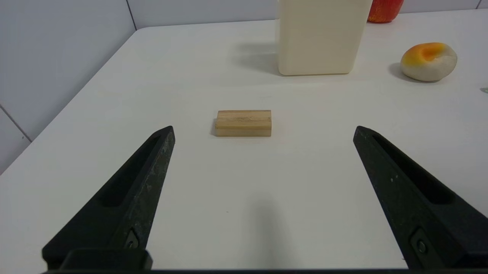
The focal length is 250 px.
To drag the box located at (320, 38) across to the block located at (243, 123), does it go up or down in the image?
Down
To put the block located at (243, 123) where the box located at (320, 38) is, should it go right or left in the photo?
Right
Considering the gripper fingers open to 7 cm, is the block located at (243, 123) too wide to fit between them?
No
